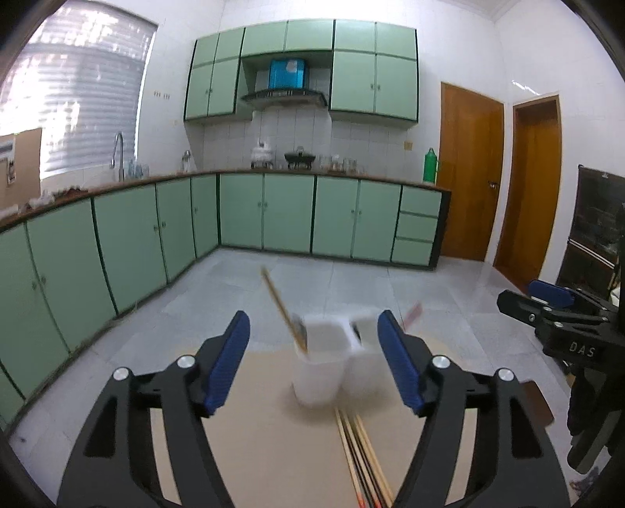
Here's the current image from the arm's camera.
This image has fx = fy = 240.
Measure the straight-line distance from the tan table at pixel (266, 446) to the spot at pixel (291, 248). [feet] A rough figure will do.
~7 ft
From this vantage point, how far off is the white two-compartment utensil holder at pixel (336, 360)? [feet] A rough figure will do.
About 1 ft from the camera.
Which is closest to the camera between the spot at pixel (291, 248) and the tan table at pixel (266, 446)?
I'd say the tan table at pixel (266, 446).
